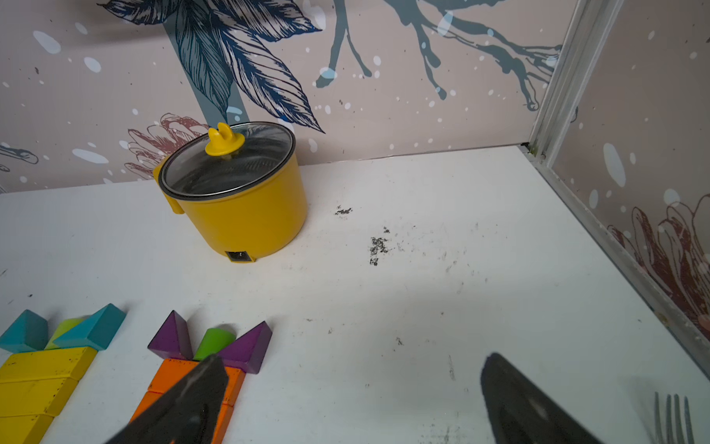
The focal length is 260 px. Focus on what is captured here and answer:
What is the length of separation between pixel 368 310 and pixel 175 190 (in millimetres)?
255

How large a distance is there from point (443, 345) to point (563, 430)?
0.232 m

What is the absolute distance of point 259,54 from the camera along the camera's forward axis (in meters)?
0.445

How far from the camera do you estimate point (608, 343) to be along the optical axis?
266mm

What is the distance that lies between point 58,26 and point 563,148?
0.883m

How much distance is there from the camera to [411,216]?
41.0cm

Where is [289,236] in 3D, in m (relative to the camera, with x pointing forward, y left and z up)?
(0.377, 0.094, -0.019)

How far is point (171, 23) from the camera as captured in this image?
1.358ft

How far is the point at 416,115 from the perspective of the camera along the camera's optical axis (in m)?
0.513

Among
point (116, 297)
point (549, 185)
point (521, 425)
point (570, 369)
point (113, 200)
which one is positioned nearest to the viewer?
point (521, 425)

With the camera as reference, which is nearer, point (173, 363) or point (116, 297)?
point (173, 363)

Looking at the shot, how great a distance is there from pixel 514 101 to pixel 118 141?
796 millimetres

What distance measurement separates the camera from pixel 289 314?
0.314m

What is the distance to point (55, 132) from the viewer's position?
52.2 centimetres

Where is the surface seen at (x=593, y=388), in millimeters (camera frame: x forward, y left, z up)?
(242, -217, -141)

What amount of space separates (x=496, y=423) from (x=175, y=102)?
0.624 meters

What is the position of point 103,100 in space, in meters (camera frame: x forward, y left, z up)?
(0.486, 0.475, 0.214)

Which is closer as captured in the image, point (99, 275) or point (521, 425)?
point (521, 425)

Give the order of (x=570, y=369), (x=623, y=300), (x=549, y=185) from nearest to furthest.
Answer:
(x=570, y=369)
(x=623, y=300)
(x=549, y=185)

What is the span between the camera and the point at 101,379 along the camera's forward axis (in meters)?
0.280

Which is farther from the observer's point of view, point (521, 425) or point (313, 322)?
point (313, 322)

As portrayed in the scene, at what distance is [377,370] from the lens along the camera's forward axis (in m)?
0.267

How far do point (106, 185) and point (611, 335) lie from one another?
0.857 m
